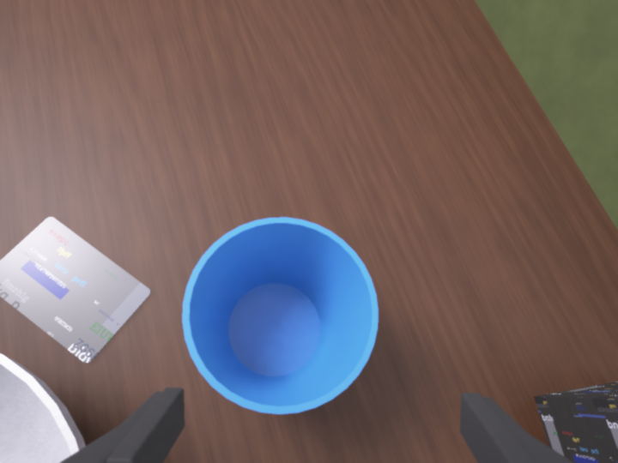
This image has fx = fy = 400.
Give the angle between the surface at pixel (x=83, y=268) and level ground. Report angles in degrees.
0
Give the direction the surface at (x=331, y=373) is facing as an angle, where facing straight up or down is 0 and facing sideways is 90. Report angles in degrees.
79
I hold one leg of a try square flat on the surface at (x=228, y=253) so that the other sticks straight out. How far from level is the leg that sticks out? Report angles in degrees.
11
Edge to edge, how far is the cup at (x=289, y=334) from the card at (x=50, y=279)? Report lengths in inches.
1.9
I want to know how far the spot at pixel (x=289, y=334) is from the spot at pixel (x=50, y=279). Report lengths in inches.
6.0
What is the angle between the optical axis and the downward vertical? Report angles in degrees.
22
